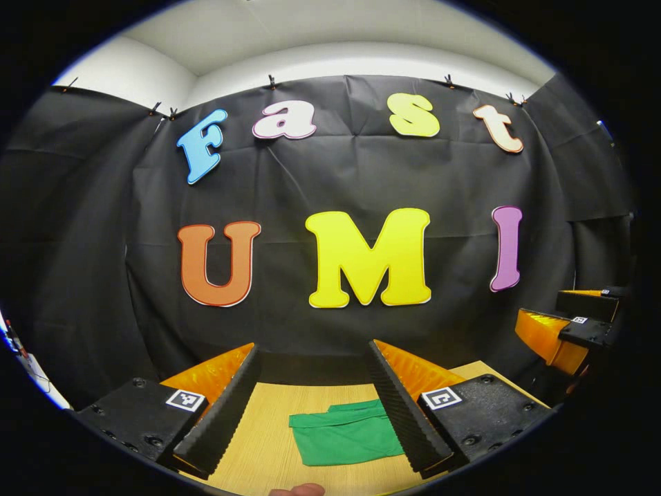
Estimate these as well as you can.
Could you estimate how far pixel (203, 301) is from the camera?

62.4cm

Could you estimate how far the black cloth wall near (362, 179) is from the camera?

61.5cm

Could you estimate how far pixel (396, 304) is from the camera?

60.0cm

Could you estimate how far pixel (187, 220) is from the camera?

64.0cm

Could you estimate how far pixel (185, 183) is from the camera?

65.0cm

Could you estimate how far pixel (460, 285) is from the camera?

58.9cm

